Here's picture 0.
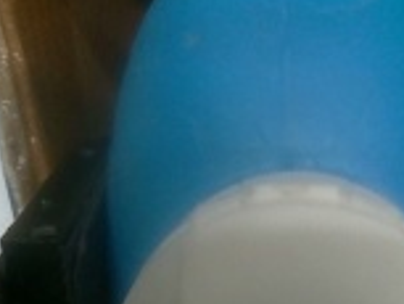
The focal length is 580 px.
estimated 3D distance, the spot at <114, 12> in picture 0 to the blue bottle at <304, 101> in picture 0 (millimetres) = 83
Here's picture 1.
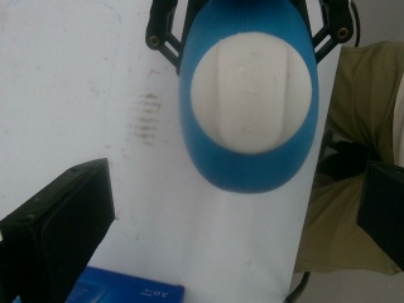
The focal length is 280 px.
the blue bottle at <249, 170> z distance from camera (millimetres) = 92
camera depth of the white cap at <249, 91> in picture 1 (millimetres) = 73
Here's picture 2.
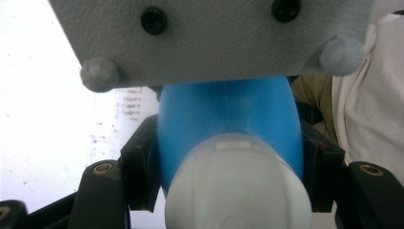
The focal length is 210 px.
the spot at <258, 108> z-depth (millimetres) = 73
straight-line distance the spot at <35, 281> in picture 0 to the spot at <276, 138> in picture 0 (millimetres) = 34
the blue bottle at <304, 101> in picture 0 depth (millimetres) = 72
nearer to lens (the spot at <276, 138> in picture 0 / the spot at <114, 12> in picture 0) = spot at <276, 138> in picture 0
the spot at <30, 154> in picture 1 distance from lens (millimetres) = 410
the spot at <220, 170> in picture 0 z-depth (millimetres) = 72
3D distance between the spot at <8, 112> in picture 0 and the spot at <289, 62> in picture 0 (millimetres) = 49
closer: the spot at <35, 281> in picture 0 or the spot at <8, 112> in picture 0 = spot at <35, 281> in picture 0
